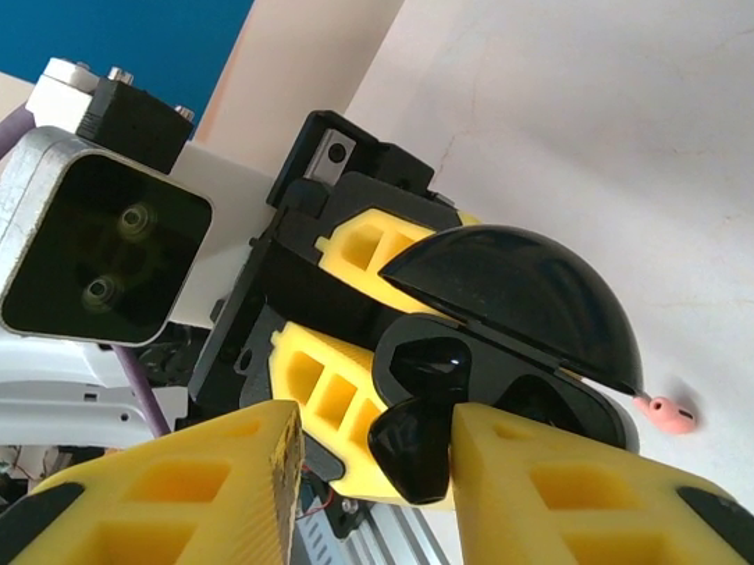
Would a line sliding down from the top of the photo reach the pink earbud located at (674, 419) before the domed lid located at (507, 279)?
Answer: no
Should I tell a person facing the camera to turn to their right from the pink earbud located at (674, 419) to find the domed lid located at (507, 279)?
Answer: yes
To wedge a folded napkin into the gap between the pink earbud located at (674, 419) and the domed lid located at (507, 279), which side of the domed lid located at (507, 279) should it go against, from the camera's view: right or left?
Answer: right
